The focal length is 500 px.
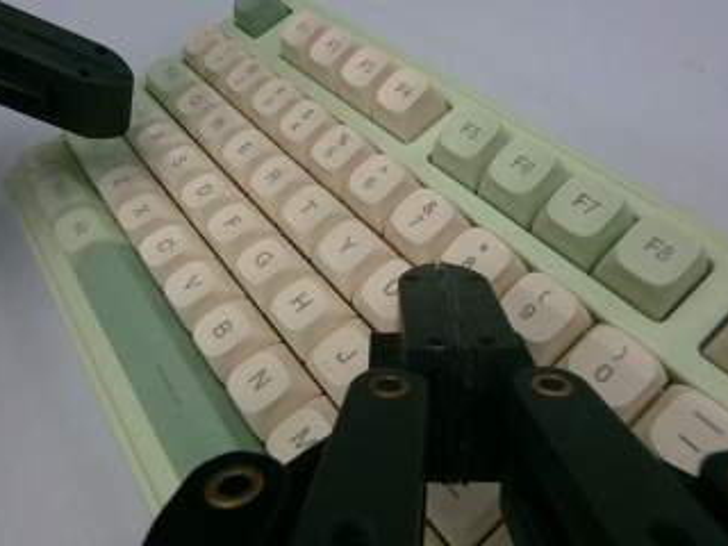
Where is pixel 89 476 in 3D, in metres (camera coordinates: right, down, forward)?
(-0.079, 0.059, 0.148)

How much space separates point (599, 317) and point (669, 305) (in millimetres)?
15

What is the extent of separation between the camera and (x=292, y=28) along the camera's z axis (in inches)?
7.24

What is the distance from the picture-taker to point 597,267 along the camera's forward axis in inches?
4.40

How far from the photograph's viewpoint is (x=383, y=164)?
139 mm

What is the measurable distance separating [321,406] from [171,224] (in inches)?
3.12

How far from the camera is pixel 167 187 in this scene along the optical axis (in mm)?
168

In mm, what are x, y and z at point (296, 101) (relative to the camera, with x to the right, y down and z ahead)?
(-22, -58, 167)

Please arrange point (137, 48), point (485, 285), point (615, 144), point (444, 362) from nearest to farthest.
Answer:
point (444, 362)
point (485, 285)
point (615, 144)
point (137, 48)

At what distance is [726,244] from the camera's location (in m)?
0.11

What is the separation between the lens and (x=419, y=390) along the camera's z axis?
0.216 feet

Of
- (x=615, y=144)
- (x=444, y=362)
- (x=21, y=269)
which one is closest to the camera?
(x=444, y=362)

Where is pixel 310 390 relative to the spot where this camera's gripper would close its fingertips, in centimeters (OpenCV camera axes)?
(-2.8, 2.1, 0.6)

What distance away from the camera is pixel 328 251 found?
133 mm

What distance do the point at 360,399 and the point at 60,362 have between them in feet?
0.49

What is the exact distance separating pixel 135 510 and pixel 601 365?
0.13 m

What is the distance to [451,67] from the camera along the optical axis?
211 mm

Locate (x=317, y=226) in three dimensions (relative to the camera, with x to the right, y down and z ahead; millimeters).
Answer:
(-13, -13, 139)

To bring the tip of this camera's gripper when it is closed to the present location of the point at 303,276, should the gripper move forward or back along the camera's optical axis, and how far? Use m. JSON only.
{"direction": "forward", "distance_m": 0.021}

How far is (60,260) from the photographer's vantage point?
16.6 cm

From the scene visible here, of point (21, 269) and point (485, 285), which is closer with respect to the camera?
point (485, 285)

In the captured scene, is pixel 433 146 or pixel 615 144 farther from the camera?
pixel 615 144

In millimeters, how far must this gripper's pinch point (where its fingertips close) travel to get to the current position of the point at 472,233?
21

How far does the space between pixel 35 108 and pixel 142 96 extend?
0.06 metres

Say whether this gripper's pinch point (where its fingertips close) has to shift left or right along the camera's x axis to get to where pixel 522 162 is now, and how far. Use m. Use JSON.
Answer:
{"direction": "right", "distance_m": 0.025}

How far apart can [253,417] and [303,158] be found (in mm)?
81

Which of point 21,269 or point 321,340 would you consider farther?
point 21,269
